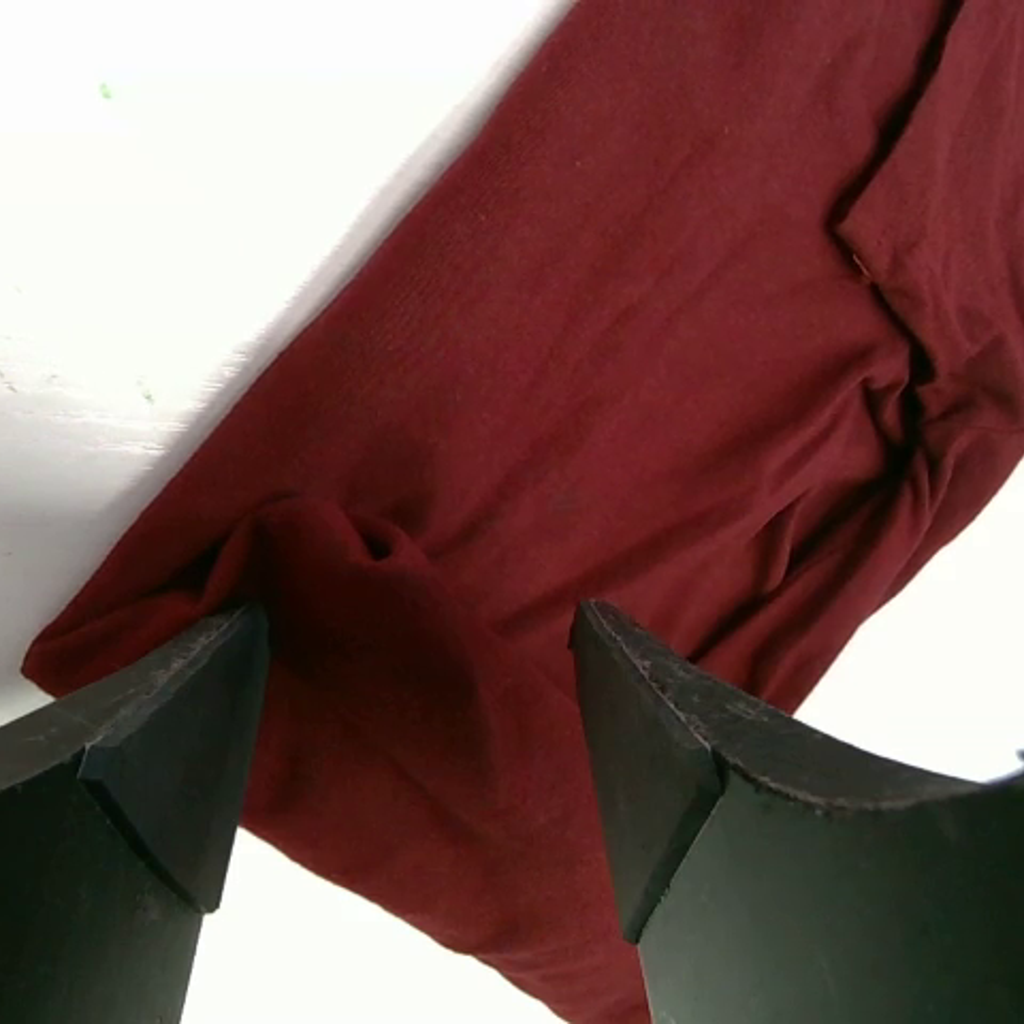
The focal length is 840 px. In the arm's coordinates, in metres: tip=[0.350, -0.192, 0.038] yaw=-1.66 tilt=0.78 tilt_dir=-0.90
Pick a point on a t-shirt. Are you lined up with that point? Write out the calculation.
T-shirt: pixel (656, 363)
Spot straight below the gripper: (409, 609)
Error right in the image ~ 0.078 m
Error up in the image ~ 0.033 m
Image right, in the arm's axes = (cos(yaw), sin(yaw)) = (cos(-1.66), sin(-1.66)) = (-0.089, -0.996)
Image up, in the arm's axes = (-sin(yaw), cos(yaw)) = (0.996, -0.089)
Move = error right * image right + error up * image up = 0.078 * (-0.089, -0.996) + 0.033 * (0.996, -0.089) = (0.026, -0.081) m
Target = tip + move = (0.350, -0.192) + (0.026, -0.081) = (0.376, -0.273) m
Distance to move = sqrt(0.026**2 + (-0.081)**2) = 0.085 m
Lined up (within 0.02 m)? 0.085 >= 0.02, so no
